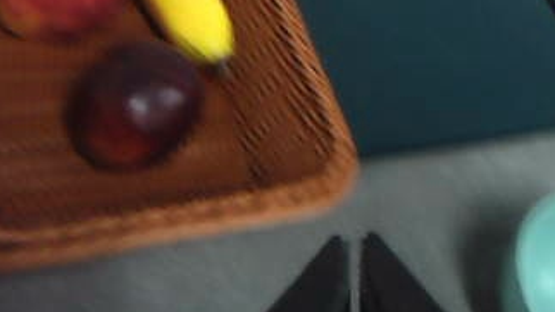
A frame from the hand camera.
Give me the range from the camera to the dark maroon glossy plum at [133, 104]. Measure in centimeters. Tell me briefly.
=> From the lens, the dark maroon glossy plum at [133, 104] is about 35.8 centimeters away.
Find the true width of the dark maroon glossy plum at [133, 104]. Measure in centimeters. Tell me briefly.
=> The breadth of the dark maroon glossy plum at [133, 104] is about 6.5 centimeters.
